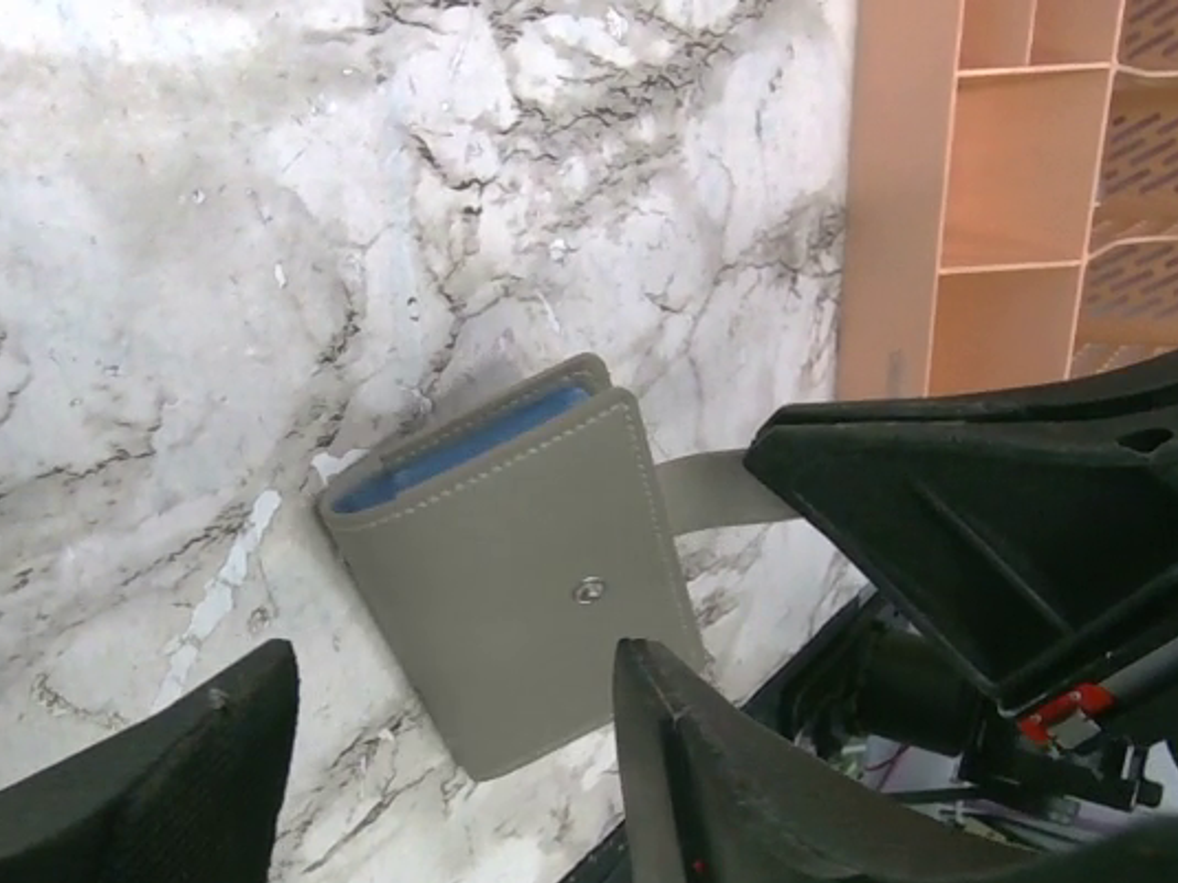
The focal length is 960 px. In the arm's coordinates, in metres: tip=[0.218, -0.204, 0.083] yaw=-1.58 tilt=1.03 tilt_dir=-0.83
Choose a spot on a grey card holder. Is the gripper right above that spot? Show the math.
Grey card holder: pixel (503, 522)
Where the gripper would land: (179, 574)
Offset right in the image ≈ 0.060 m
Offset up in the image ≈ 0.005 m
Image right, in the arm's axes = (cos(yaw), sin(yaw)) = (cos(-1.58), sin(-1.58)) = (-0.009, -1.000)
Image up, in the arm's axes = (-sin(yaw), cos(yaw)) = (1.000, -0.009)
Move = offset right × image right + offset up × image up = 0.060 × (-0.009, -1.000) + 0.005 × (1.000, -0.009) = (0.004, -0.060) m
New position = tip + move = (0.218, -0.204) + (0.004, -0.060) = (0.222, -0.264) m
Length of the move = √(0.004² + (-0.060)²) = 0.060 m
Lined up (within 0.02 m)? 0.060 ≥ 0.02, so no
